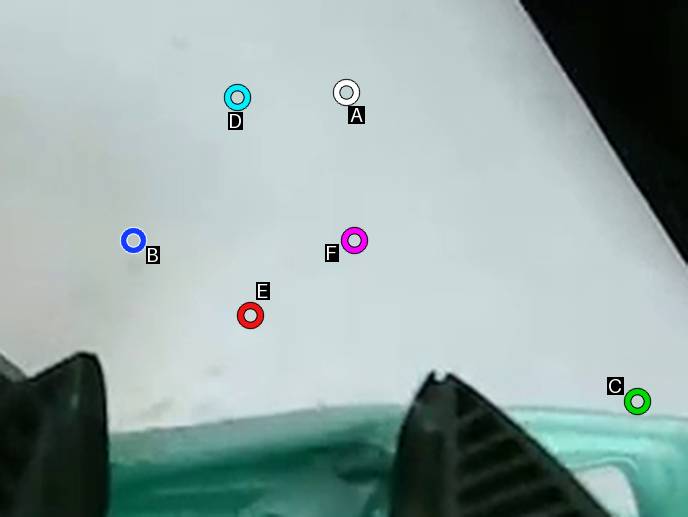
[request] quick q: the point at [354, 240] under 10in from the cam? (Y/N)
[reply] N.
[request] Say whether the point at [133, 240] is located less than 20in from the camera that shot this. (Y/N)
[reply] Y.
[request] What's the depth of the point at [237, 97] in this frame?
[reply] 16.3in.
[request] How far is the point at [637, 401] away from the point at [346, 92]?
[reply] 6.2in.
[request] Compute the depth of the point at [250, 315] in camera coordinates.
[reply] 15.3in.
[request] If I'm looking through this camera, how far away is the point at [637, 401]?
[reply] 18.6in.
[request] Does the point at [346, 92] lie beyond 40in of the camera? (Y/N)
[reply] N.
